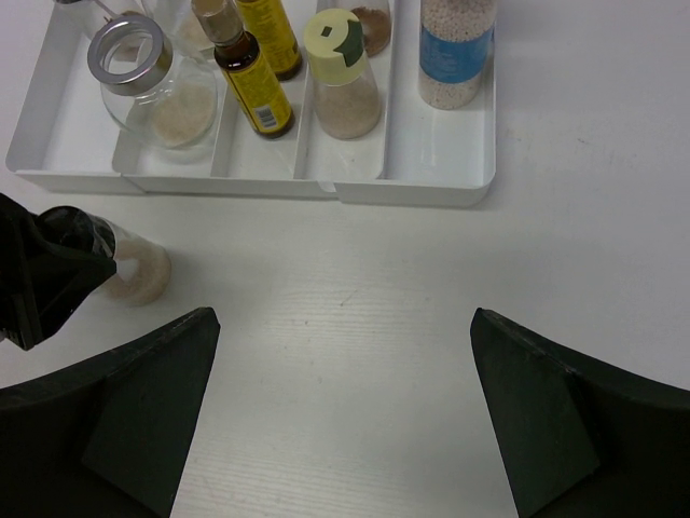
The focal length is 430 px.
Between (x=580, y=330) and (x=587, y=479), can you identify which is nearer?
(x=587, y=479)

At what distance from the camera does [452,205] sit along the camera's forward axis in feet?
1.256

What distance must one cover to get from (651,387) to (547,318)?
29.9cm

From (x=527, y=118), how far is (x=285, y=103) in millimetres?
230

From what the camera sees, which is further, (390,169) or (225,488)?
(390,169)

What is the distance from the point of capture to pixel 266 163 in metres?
0.421

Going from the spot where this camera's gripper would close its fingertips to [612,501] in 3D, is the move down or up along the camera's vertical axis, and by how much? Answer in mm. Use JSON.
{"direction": "down", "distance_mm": 20}

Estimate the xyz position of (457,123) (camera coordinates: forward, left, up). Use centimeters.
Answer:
(40.7, -11.2, 12.8)

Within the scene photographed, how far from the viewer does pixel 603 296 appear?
1.149 ft

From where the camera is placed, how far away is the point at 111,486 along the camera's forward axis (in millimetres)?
85

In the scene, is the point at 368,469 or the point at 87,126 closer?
the point at 368,469

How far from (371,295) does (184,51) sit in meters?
0.293

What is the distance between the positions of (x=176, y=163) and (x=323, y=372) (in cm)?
25.9

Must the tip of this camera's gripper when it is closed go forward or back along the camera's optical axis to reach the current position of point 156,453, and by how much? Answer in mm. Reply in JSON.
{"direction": "back", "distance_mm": 44}

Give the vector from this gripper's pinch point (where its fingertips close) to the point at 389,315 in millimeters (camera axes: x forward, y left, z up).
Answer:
(222, -42, -30)

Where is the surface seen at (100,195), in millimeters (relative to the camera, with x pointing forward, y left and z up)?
(444, 253, 65)

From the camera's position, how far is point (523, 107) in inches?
15.90

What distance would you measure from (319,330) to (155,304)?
161 millimetres

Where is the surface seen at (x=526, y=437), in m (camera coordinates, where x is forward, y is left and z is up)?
(0.101, -0.045, -0.043)

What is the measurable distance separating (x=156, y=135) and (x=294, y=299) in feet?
0.681

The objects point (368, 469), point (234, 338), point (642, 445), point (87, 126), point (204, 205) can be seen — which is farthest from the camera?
point (87, 126)

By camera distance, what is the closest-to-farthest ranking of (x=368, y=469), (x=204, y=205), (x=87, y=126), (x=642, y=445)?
(x=642, y=445)
(x=368, y=469)
(x=204, y=205)
(x=87, y=126)

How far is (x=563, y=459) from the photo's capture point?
84 millimetres

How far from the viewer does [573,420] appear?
8.0cm

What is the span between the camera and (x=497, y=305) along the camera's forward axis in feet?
1.182

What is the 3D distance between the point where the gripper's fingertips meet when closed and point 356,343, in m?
0.226

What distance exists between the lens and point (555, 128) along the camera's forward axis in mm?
394
